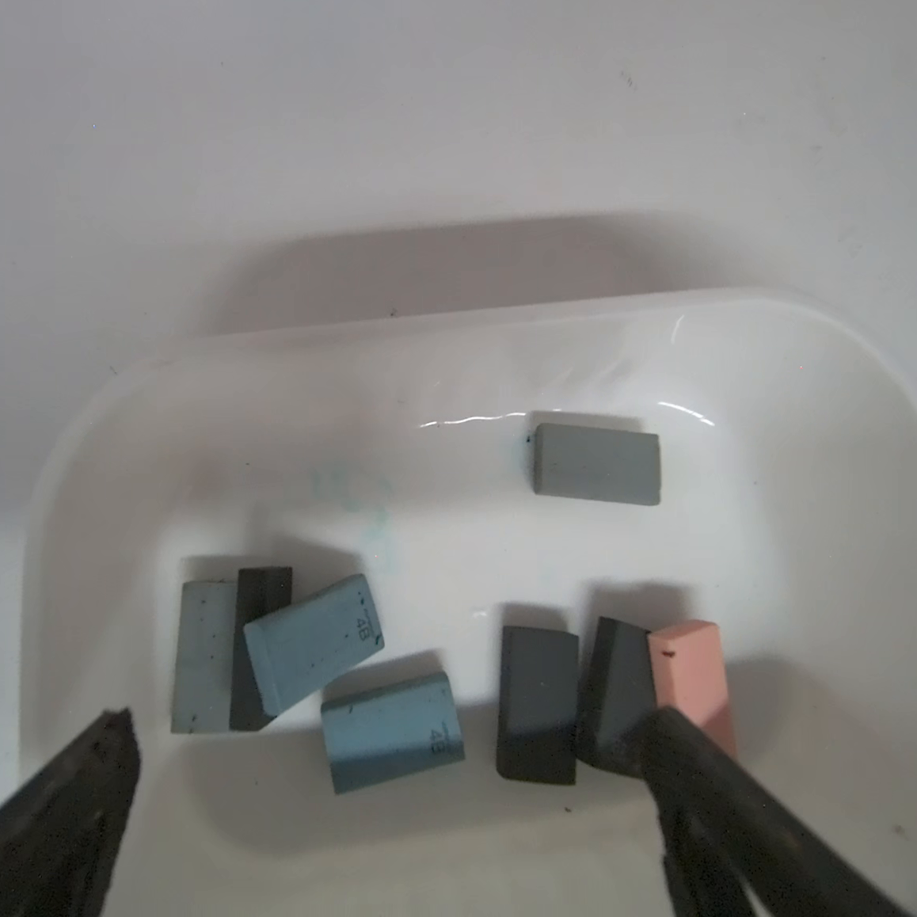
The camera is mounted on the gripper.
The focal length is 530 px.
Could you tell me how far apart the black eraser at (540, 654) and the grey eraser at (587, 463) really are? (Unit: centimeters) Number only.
6.5
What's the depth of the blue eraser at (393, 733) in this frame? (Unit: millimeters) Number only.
174
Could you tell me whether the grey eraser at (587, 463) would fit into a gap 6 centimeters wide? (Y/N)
Y
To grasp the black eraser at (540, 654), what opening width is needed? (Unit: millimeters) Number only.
26
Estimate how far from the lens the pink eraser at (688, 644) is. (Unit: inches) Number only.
6.9
